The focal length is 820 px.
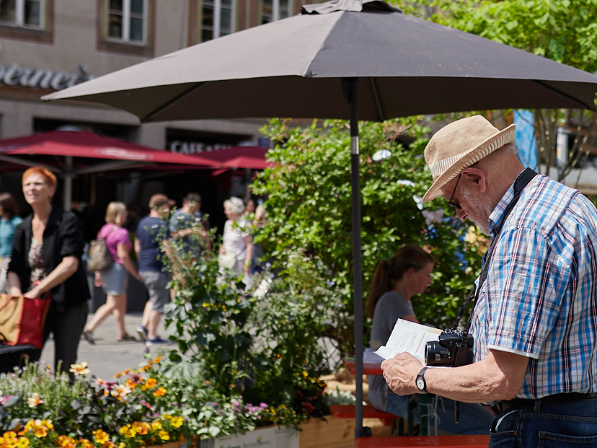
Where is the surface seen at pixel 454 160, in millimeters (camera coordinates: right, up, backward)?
(439, 179, -2317)

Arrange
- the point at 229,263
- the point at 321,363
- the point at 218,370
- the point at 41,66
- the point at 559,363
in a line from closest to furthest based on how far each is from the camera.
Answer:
the point at 559,363, the point at 218,370, the point at 321,363, the point at 229,263, the point at 41,66

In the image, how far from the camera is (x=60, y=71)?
15.9 metres

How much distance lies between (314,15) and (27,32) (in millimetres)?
12752

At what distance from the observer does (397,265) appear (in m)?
5.07

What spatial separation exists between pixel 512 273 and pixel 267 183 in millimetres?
4668

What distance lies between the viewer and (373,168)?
6.40 metres

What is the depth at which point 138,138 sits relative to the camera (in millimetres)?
17588

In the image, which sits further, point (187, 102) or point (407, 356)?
point (187, 102)

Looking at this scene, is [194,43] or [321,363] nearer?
[321,363]

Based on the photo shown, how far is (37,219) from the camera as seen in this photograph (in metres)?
5.47

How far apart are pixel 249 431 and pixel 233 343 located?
0.49 meters

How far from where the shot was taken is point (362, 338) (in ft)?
14.2

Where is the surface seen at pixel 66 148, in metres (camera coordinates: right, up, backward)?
(-3.50, 1.14, -12.35)

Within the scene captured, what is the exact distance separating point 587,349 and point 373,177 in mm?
4162

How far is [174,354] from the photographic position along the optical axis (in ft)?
15.1

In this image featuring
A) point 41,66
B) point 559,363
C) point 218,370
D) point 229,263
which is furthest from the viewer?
point 41,66

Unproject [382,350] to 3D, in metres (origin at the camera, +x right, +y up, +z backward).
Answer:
(0.28, -0.43, -2.79)

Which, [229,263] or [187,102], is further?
[229,263]

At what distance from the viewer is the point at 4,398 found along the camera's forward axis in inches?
156

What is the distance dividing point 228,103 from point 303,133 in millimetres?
1872

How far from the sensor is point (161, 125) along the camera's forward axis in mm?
17667

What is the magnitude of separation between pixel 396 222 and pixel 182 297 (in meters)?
2.22
